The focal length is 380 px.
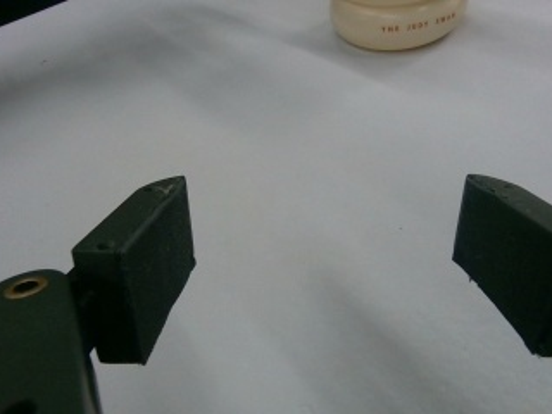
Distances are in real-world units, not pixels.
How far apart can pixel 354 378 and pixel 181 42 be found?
324 mm

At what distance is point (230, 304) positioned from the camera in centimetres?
16.7

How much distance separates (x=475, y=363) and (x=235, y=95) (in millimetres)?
224

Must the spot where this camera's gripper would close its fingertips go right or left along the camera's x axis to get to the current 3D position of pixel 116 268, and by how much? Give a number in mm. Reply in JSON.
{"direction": "left", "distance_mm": 45}

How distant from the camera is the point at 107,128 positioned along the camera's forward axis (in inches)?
10.98

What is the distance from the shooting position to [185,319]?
16.7 cm

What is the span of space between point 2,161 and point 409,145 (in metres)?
0.280

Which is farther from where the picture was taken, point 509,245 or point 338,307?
point 338,307

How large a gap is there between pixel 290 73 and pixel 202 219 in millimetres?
142

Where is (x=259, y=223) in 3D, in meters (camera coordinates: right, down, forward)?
(-0.008, 0.008, 0.193)

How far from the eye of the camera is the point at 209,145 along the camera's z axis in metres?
0.243

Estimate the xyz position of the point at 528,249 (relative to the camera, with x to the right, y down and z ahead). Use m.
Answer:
(0.054, 0.009, 0.076)

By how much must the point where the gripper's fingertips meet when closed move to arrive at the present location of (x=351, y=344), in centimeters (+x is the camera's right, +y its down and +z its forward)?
(1.4, 4.7, 3.3)

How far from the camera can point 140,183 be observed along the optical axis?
23.2 centimetres

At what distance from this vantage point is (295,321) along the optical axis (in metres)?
0.155

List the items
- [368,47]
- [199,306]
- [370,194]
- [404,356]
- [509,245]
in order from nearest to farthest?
[509,245] → [404,356] → [199,306] → [370,194] → [368,47]

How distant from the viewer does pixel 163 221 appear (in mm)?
87

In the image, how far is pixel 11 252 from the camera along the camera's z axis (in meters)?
0.216

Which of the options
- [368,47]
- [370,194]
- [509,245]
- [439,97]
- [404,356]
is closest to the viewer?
[509,245]

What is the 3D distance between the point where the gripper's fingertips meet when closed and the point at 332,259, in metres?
0.063

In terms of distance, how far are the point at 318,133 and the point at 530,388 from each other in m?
0.164

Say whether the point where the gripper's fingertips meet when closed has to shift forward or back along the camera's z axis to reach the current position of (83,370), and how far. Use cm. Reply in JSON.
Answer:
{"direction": "back", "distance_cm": 5.9}

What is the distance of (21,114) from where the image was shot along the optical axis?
1.040 feet

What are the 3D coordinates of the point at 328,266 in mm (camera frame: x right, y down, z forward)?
(24, 27, 169)

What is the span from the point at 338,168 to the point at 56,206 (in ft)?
0.564

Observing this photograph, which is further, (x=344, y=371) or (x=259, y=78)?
(x=259, y=78)
